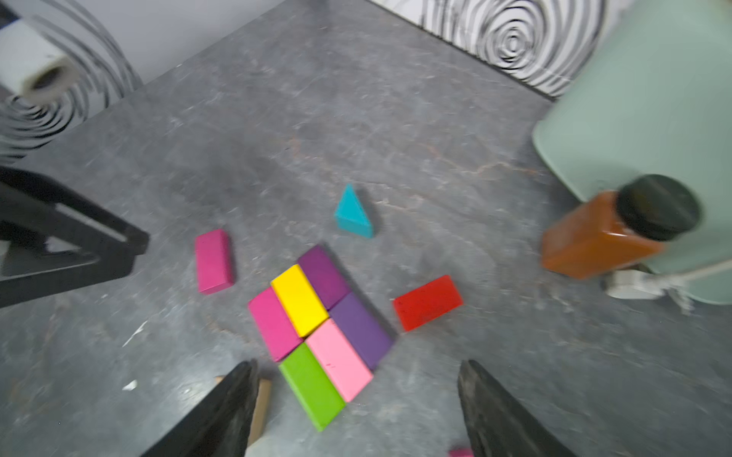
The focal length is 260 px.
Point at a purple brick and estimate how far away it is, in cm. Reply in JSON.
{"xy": [357, 322], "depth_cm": 23.8}
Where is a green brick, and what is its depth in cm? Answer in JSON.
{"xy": [313, 389], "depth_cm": 21.9}
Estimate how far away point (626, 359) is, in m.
0.23
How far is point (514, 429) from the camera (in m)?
0.06
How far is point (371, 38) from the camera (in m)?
0.43
